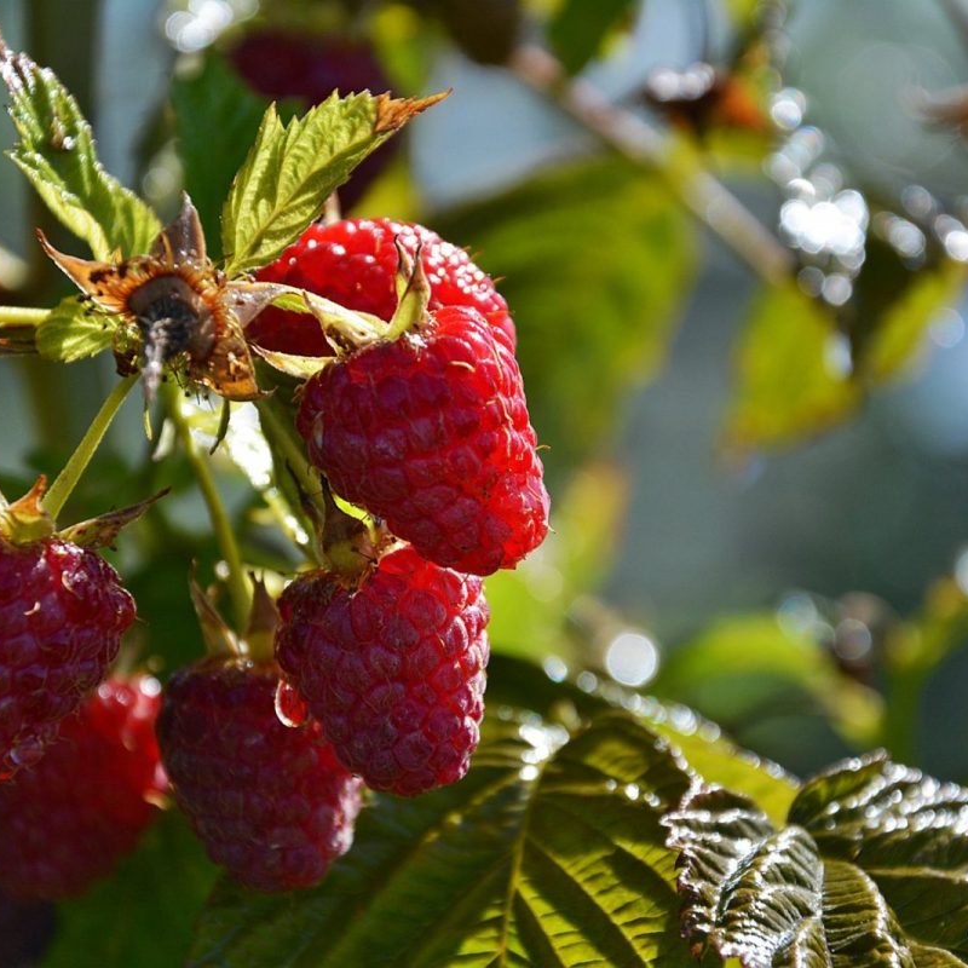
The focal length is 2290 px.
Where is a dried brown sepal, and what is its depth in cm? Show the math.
Location: (173, 307)
Endpoints: (42, 235), (257, 398)
Size in pixels = sqrt((257 - 42)^2 + (398 - 235)^2) = 270 px
Real size ≈ 1.9 cm
Depth = focal length * real size / size in pixels = 2290 * 1.9 / 270 = 16.1 cm
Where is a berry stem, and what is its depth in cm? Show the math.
Location: (217, 523)
Endpoints: (179, 407), (242, 627)
Size in pixels = sqrt((242 - 179)^2 + (627 - 407)^2) = 229 px
Real size ≈ 1.8 cm
Depth = focal length * real size / size in pixels = 2290 * 1.8 / 229 = 18.0 cm
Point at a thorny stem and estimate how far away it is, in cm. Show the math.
Location: (656, 160)
Endpoints: (517, 50), (793, 270)
Size in pixels = sqrt((793 - 517)^2 + (270 - 50)^2) = 353 px
Real size ≈ 4.9 cm
Depth = focal length * real size / size in pixels = 2290 * 4.9 / 353 = 31.8 cm
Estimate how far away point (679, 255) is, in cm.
35.3
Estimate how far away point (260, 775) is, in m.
0.179
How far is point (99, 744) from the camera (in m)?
0.212
